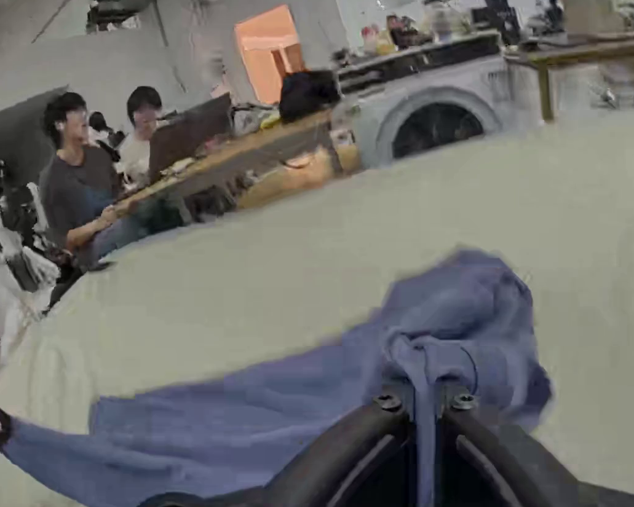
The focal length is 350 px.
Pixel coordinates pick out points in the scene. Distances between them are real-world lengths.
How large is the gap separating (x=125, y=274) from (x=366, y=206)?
2.563ft

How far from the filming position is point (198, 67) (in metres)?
5.396

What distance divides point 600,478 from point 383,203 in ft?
2.007

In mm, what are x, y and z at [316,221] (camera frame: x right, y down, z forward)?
(-2, -68, 761)

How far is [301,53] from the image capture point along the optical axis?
217.69 inches

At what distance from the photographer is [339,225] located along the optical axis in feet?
2.257

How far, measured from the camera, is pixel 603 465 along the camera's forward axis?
0.153 meters

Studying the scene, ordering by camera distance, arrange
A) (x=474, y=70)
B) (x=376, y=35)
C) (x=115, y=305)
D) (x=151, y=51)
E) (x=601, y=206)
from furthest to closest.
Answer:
(x=151, y=51) → (x=376, y=35) → (x=474, y=70) → (x=115, y=305) → (x=601, y=206)

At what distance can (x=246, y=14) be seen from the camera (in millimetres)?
5299

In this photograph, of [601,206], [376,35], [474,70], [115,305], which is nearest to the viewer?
[601,206]

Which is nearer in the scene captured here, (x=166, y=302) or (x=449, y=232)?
(x=449, y=232)

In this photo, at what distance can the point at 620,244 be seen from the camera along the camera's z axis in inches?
11.84

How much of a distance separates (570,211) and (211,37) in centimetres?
680.4

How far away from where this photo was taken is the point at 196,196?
1709 millimetres

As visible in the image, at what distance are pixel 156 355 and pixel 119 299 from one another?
0.394 m

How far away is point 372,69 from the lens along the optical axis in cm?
107.3

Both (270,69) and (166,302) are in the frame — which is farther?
(270,69)

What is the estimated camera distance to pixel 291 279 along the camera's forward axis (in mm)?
579

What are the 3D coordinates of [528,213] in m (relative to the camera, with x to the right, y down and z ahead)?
(0.309, -0.058, 0.446)

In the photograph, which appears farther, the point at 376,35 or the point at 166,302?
the point at 376,35

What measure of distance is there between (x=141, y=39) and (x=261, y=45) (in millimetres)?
2199

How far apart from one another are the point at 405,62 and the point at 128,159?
5.117ft

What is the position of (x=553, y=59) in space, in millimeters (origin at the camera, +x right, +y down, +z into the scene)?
(730, -641, 830)
